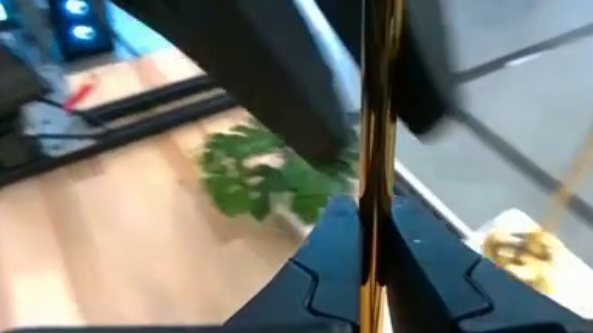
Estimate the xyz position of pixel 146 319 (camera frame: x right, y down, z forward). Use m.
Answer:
(-0.143, 0.146, 0.504)

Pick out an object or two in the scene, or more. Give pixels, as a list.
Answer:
- tall thin-stemmed candlestick holder (377,93)

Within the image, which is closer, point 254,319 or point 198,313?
point 254,319

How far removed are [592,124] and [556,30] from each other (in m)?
0.83

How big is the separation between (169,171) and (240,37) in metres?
0.58

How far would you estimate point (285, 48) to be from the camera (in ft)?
0.25

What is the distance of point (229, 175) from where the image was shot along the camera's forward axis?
51.9 cm

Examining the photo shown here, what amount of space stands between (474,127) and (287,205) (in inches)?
68.22

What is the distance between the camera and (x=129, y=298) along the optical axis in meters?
0.52

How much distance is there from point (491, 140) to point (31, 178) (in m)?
1.76

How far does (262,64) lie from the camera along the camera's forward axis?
0.262ft

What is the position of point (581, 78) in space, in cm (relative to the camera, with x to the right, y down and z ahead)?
(137.9, -42.6, 232.2)

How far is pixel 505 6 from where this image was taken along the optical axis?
9.224ft

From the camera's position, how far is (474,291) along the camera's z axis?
6.7 cm

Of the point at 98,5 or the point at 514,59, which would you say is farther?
the point at 514,59

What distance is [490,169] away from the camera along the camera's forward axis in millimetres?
1874

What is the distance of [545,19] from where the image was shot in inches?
107.42

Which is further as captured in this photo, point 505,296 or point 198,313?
point 198,313
